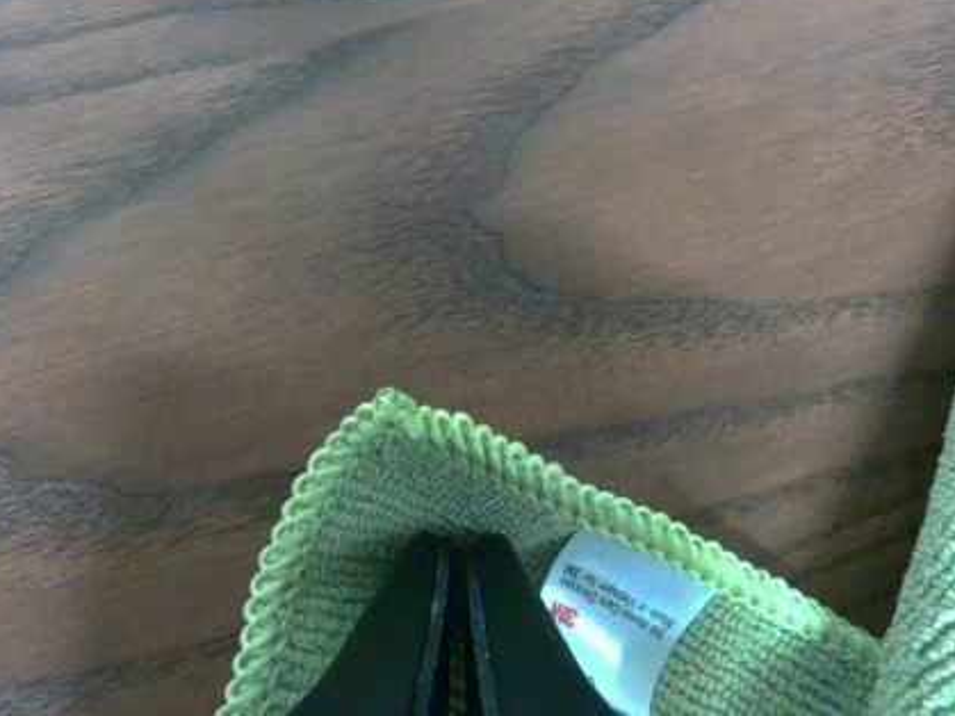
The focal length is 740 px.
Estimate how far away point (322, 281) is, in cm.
11.3
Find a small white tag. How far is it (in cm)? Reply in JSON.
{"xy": [623, 603], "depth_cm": 9.8}
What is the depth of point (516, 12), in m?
0.131
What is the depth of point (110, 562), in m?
0.099
